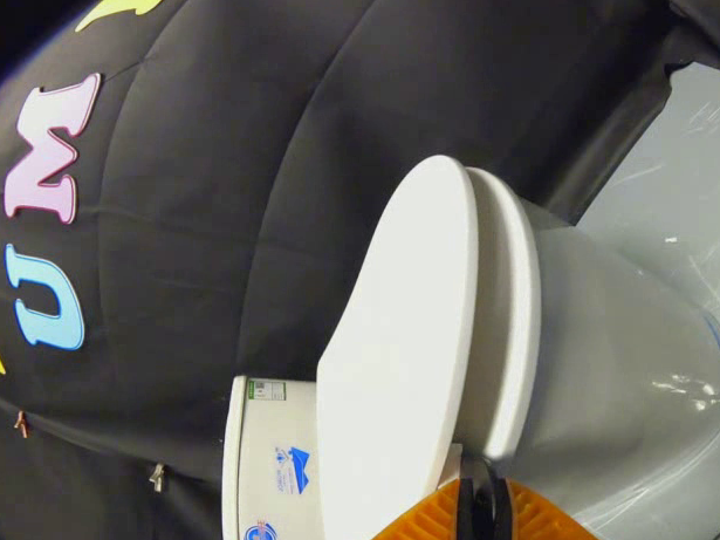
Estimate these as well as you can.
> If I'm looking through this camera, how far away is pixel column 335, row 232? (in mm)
around 731 millimetres
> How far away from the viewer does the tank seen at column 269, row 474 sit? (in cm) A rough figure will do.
around 45 centimetres
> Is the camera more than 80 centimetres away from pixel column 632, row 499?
no
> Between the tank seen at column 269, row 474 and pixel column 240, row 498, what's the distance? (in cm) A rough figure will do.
around 6 centimetres
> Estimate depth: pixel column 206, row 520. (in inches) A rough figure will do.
around 37 inches
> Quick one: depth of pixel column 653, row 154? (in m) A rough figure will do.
around 0.54 metres
